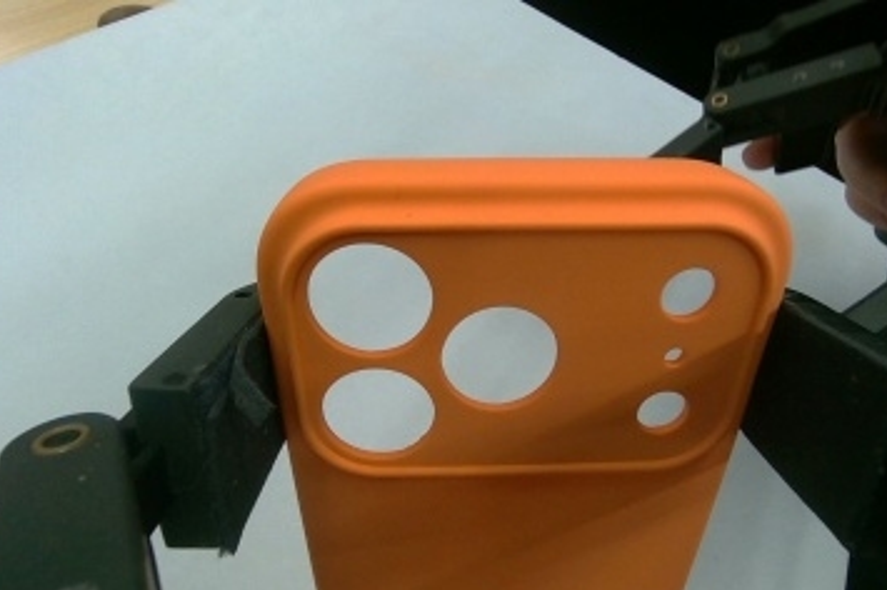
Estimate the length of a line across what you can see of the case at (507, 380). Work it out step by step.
Actual size ~ 6.5 cm
Endpoints: (281, 380), (750, 380)
Apparent size = 750 - 281 = 469 px
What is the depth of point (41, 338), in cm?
22.2
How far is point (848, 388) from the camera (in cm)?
6.5
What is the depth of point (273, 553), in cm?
19.9
